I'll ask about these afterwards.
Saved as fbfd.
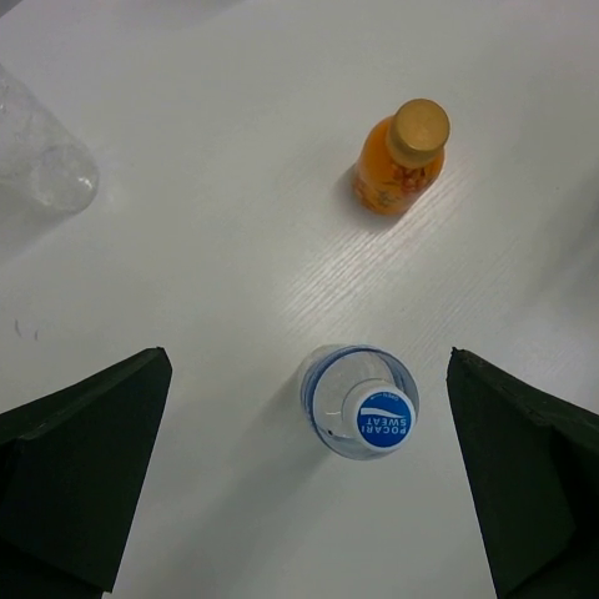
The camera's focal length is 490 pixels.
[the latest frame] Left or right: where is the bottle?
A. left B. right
B
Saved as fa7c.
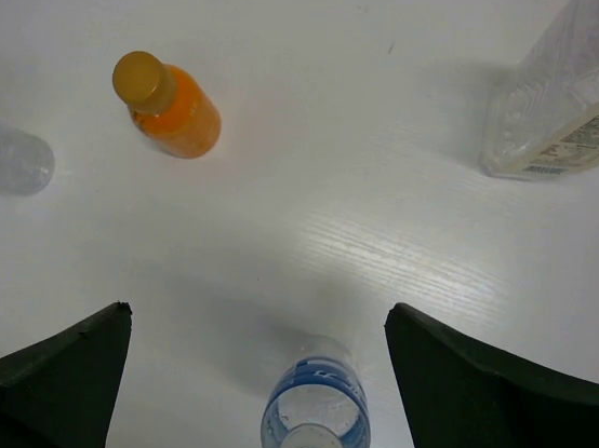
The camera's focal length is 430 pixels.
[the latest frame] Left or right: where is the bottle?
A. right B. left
B
